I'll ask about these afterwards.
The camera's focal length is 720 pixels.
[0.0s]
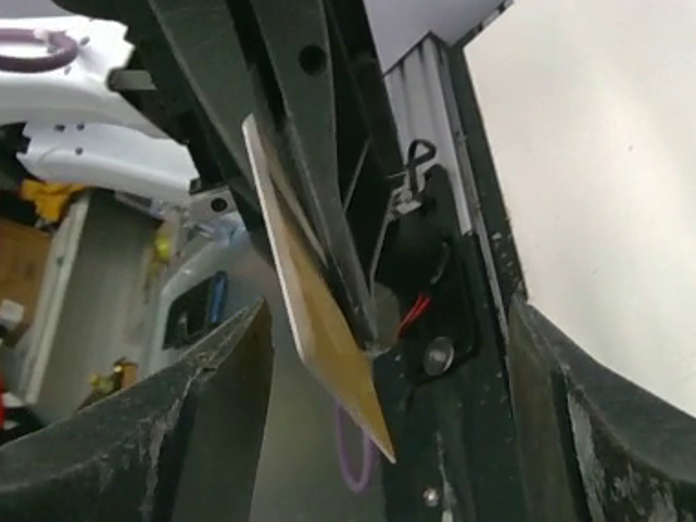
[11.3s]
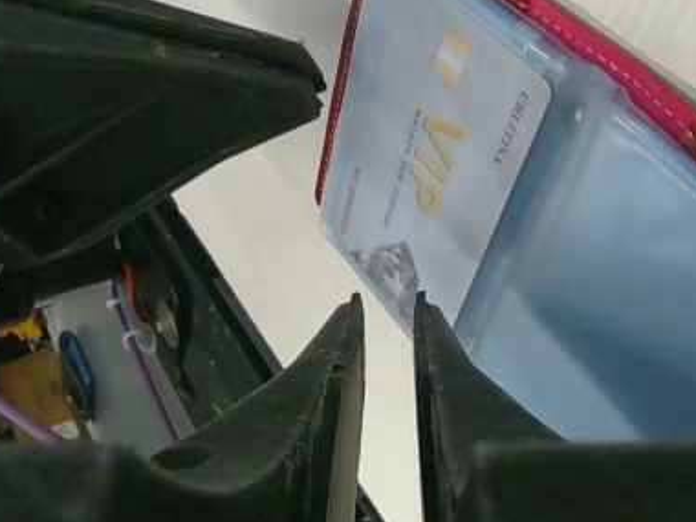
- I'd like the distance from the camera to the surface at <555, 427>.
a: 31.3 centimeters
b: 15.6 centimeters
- b
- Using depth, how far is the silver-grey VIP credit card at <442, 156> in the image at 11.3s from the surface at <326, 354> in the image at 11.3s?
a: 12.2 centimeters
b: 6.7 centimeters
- b
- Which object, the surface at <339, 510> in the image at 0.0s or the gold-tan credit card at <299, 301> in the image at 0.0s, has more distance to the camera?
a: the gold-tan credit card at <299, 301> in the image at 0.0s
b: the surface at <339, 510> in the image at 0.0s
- b
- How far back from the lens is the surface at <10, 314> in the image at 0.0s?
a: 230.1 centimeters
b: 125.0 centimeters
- a
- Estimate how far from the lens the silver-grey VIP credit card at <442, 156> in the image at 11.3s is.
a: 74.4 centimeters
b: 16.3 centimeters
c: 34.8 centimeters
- b
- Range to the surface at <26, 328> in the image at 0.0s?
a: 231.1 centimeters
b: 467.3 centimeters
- a
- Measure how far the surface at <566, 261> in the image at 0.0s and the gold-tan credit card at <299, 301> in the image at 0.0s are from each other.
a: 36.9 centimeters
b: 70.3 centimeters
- a
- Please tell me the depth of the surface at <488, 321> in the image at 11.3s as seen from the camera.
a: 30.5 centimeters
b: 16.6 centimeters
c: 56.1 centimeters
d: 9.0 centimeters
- b
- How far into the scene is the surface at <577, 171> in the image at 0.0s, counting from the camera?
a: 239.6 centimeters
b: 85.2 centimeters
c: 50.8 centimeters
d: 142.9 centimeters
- c
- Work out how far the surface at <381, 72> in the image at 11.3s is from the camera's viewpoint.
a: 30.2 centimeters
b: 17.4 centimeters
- b
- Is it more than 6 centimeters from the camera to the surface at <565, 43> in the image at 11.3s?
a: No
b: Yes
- b
